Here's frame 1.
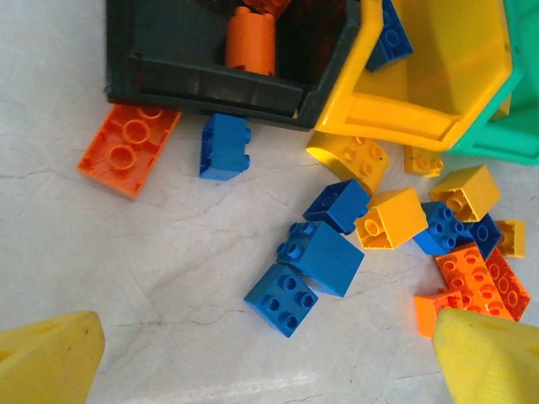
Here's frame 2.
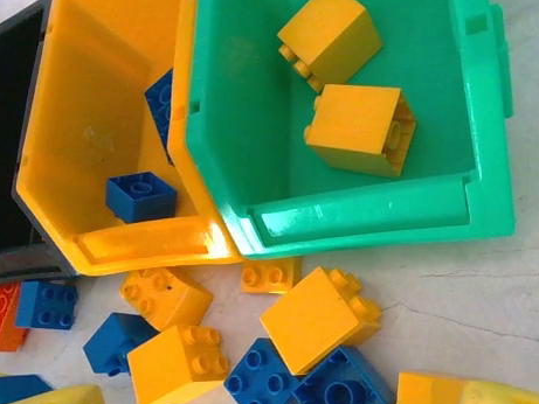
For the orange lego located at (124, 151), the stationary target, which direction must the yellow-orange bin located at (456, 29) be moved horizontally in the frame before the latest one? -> Left.
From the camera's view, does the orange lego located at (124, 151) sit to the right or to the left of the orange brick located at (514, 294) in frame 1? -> Left.
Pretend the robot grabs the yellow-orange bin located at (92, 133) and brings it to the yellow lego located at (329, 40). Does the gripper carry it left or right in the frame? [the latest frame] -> Right.
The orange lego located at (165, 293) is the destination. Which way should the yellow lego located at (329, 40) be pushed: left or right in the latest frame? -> Left.
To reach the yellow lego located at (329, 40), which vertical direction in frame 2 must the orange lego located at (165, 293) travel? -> Up.
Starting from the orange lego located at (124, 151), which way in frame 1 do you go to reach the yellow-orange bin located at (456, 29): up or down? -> Up.
